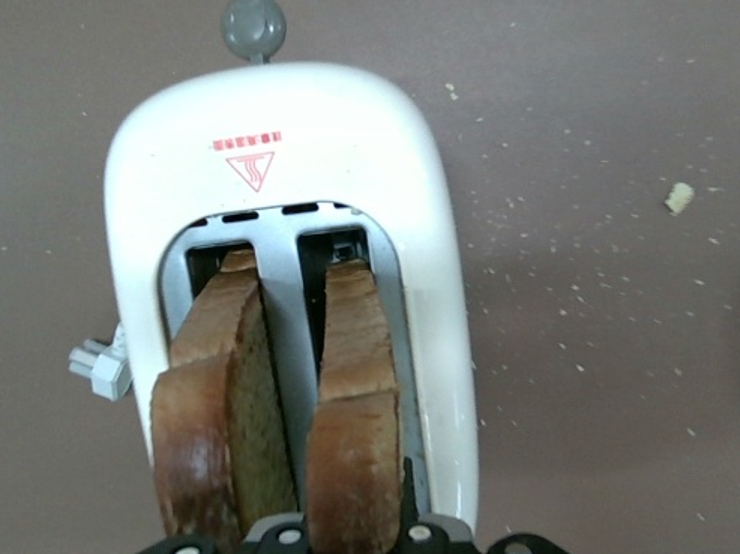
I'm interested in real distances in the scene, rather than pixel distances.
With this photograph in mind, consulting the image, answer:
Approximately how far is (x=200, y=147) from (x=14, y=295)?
10.29 inches

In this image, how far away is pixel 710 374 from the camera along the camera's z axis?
0.368 metres

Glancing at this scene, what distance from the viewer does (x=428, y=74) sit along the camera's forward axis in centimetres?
34.9

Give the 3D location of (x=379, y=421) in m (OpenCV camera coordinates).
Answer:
(0.002, 0.032, 0.128)

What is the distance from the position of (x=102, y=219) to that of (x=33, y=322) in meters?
0.085

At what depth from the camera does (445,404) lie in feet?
0.707

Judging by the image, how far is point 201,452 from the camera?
15.0 cm

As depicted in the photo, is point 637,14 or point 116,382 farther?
point 116,382

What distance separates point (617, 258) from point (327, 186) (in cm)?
23.2

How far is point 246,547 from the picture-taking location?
0.121 m

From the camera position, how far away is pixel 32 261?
0.386 m

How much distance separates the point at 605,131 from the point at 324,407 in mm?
289

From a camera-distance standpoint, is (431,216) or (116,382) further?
(116,382)

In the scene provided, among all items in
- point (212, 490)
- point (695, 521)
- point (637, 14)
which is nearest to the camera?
point (212, 490)

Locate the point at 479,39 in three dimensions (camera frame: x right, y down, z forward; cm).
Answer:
(6.6, -14.2, 34.3)

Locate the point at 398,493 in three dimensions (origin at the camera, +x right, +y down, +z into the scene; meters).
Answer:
(0.006, 0.046, 0.123)

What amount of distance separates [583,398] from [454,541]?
280 millimetres

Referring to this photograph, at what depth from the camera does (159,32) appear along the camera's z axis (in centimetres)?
35.6

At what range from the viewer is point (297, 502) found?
221 millimetres

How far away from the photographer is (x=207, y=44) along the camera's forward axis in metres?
0.355

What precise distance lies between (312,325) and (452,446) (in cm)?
7.0

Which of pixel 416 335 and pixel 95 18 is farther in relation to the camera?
pixel 95 18

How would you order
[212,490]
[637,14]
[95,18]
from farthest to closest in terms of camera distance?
[95,18], [637,14], [212,490]
